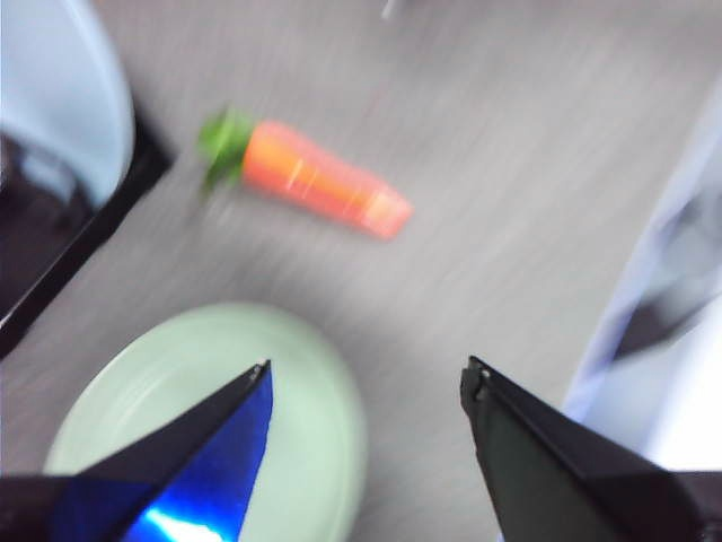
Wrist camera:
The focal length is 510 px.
Q1. Camera view: the green plate at column 309, row 484 left or right of the gripper?
A1. left

Q2. how much further forward from the fingertips to the carrot at column 276, row 160
(Unit: millimetres)
A2. 313 mm

Q3. To point my fingers straight at the green plate at column 309, row 484, up or down in my image?
A3. down

